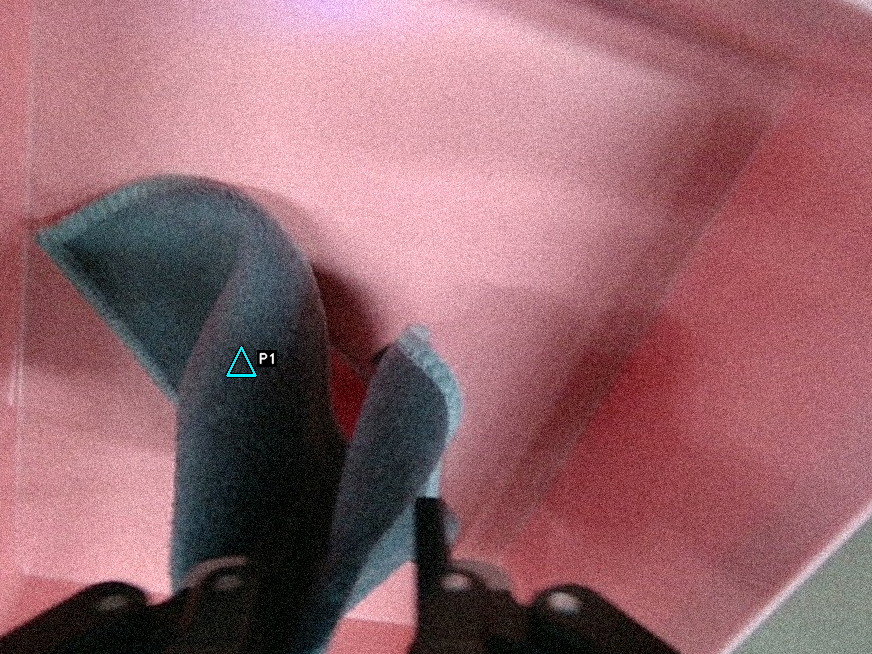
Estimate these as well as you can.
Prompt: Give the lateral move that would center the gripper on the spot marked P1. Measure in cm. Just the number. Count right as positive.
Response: -3.1

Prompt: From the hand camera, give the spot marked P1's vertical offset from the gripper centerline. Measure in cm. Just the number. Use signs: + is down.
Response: -4.6

